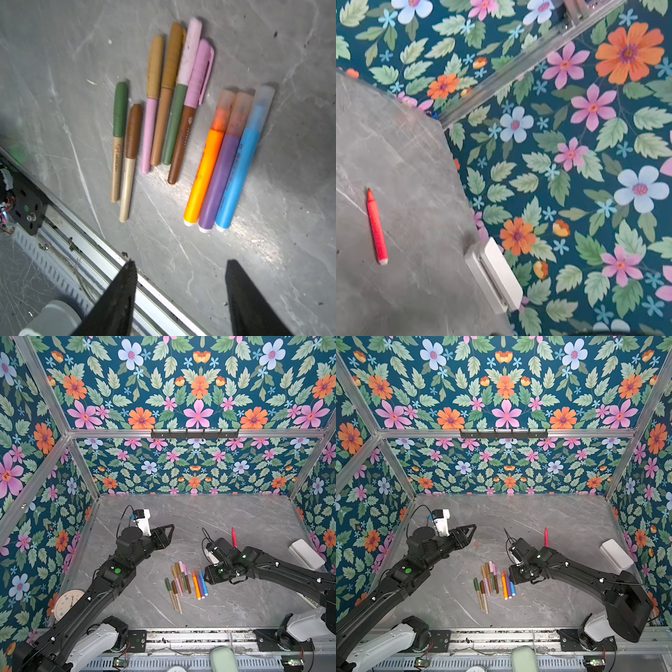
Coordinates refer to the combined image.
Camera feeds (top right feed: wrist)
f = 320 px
The camera depth at the white box at 494,272 is 0.68 m.
The camera's distance to the point at 525,300 is greater than its distance to the point at 351,84 by 0.22 m.
The camera sees the red pen at 376,227 at a depth of 0.46 m.
Seen from the camera, the point at 662,141 lies at a depth of 0.76 m.
In this photo, of the point at 386,23 and the point at 541,301, the more distant one is the point at 541,301.
Relative to the camera, the point at 559,94 sits at a depth of 0.85 m.
The camera sees the point at 621,44 at a depth of 0.81 m.
The white box at 494,272 and the point at 351,84 sit about 0.47 m from each other.
